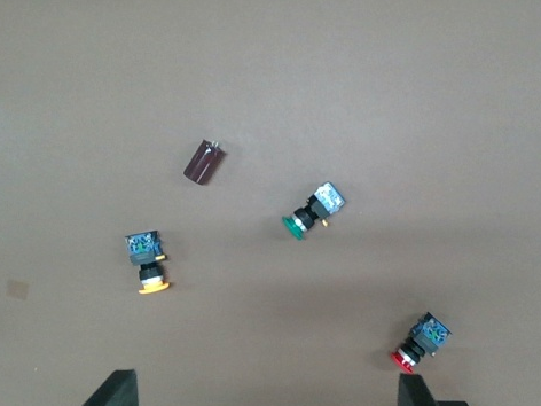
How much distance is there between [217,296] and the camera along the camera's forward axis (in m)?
0.60

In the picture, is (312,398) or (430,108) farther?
(312,398)

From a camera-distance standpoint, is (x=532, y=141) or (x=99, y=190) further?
(x=99, y=190)

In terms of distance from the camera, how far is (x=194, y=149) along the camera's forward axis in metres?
0.59

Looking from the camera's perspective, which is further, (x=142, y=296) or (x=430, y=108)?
(x=142, y=296)

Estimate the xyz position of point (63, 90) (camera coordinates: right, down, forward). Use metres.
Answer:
(-0.269, -0.147, 0.602)

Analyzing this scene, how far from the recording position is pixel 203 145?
0.56m

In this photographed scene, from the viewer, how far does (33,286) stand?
62.7 centimetres

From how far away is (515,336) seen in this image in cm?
55.9

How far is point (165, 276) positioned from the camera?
1.987ft

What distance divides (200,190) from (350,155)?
0.20m

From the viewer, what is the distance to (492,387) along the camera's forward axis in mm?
567

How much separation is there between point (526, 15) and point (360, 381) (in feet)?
1.69

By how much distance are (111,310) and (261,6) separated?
1.469 feet

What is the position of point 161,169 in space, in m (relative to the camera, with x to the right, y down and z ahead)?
(-0.143, -0.044, 0.595)

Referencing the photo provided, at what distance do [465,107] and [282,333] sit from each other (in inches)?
14.87

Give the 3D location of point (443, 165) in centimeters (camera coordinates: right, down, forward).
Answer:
(22.0, -4.7, 55.4)

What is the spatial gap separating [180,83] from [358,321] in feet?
1.27

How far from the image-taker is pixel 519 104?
538 millimetres

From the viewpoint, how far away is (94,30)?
59.2 centimetres

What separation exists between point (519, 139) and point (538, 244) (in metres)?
0.14
